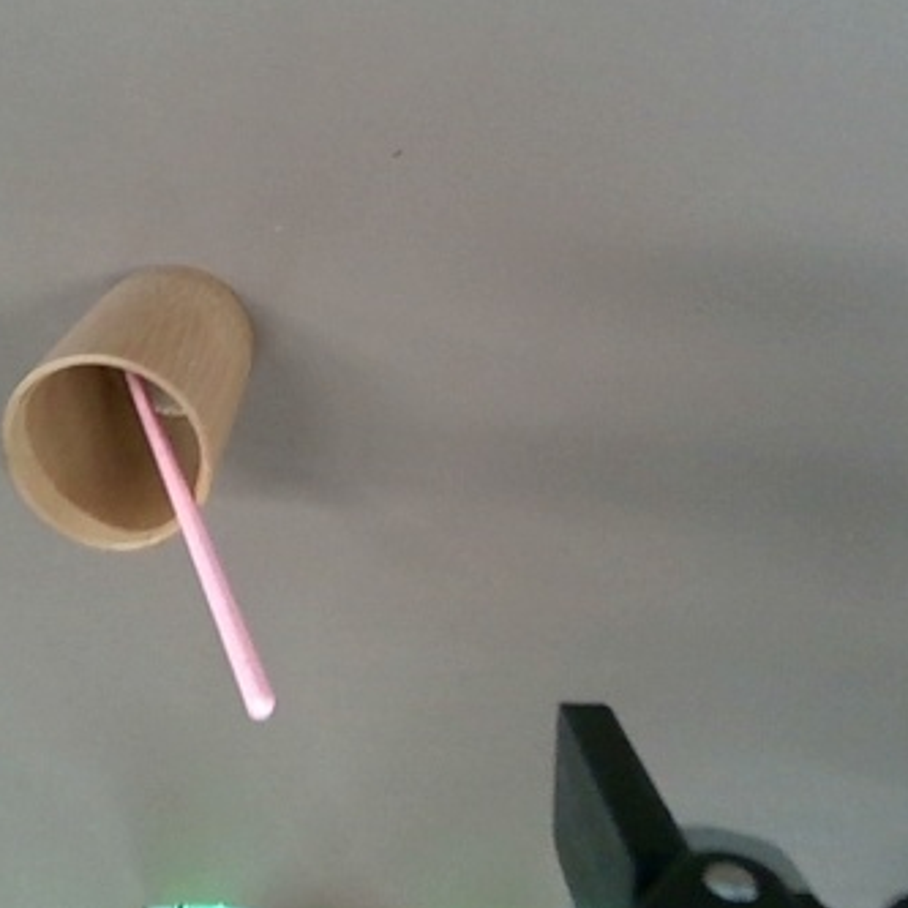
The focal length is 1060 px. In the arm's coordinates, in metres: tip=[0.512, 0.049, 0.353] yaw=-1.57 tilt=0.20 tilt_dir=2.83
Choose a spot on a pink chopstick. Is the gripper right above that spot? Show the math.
Pink chopstick: at (230, 625)
Going straight down, the gripper lands at: (340, 243)
Error right in the image ≈ -0.031 m
Error up in the image ≈ -0.092 m
Image right, in the arm's axes = (cos(yaw), sin(yaw)) = (cos(-1.57), sin(-1.57)) = (0.001, -1.000)
Image up, in the arm's axes = (-sin(yaw), cos(yaw)) = (1.000, 0.001)
Move = error right * image right + error up * image up = -0.031 * (0.001, -1.000) + (-0.092) * (1.000, 0.001) = (-0.092, 0.031) m
Target = tip + move = (0.512, 0.049) + (-0.092, 0.031) = (0.420, 0.080) m
Length of the move = sqrt((-0.092)^2 + 0.031^2) = 0.097 m
Lined up (within 0.02 m)? 0.097 >= 0.02, so no
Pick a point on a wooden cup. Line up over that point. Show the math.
Wooden cup: at (170, 325)
Going straight down, the gripper lands at: (340, 243)
Error right in the image ≈ -0.067 m
Error up in the image ≈ -0.018 m
Image right, in the arm's axes = (cos(yaw), sin(yaw)) = (cos(-1.57), sin(-1.57)) = (0.001, -1.000)
Image up, in the arm's axes = (-sin(yaw), cos(yaw)) = (1.000, 0.001)
Move = error right * image right + error up * image up = -0.067 * (0.001, -1.000) + (-0.018) * (1.000, 0.001) = (-0.018, 0.067) m
Target = tip + move = (0.512, 0.049) + (-0.018, 0.067) = (0.494, 0.116) m
Length of the move = sqrt((-0.018)^2 + 0.067^2) = 0.069 m
Lined up to begin with (within 0.02 m)? 0.069 >= 0.02, so no
